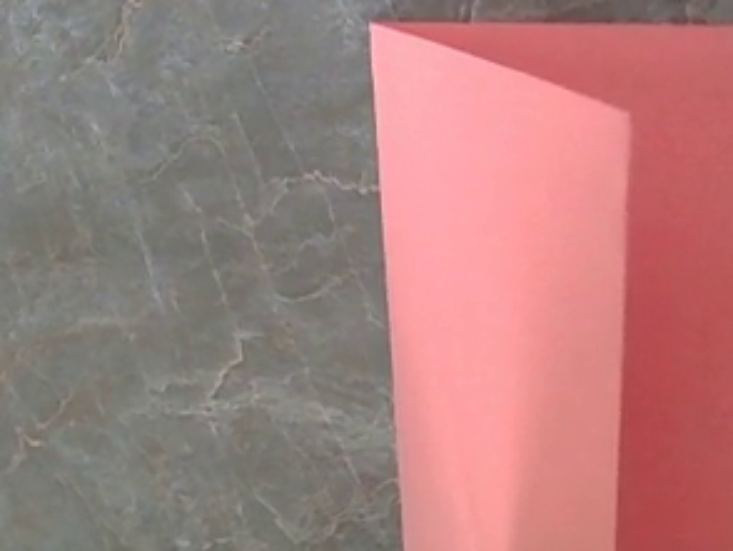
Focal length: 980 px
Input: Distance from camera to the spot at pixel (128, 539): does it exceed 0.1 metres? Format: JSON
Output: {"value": true}
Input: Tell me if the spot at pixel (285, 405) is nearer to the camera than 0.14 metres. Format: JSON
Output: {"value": false}
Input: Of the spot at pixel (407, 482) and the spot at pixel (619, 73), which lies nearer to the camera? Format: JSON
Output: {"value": "spot at pixel (619, 73)"}
